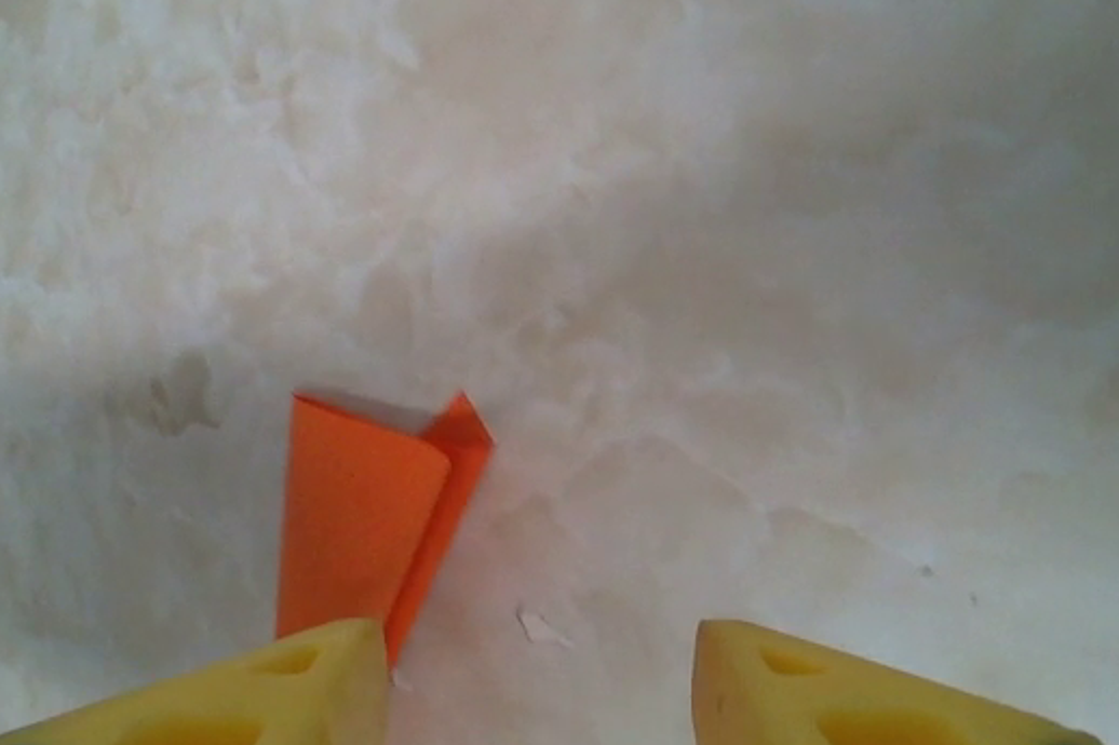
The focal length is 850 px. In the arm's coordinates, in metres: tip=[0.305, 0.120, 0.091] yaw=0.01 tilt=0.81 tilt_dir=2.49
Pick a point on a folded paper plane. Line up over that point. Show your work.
Folded paper plane: at (370, 508)
Going straight down, the gripper lands at: (816, 537)
Gap right in the picture: about -0.119 m
Gap up in the picture: about -0.007 m (measured in the arm's xy plane; from this camera angle, the point appears above the landing spot)
Picture right, in the arm's axes = (cos(yaw), sin(yaw)) = (cos(0.01), sin(0.01)) = (1.000, 0.010)
Picture up, in the arm's axes = (-sin(yaw), cos(yaw)) = (-0.010, 1.000)
Move = gap right * picture right + gap up * picture up = -0.119 * (1.000, 0.010) + (-0.007) * (-0.010, 1.000) = (-0.119, -0.008) m
Goal = tip + move = (0.305, 0.120) + (-0.119, -0.008) = (0.186, 0.112) m
Distance to move = sqrt((-0.119)^2 + (-0.008)^2) = 0.119 m
Lined up before the move (within 0.02 m)? 0.119 >= 0.02, so no
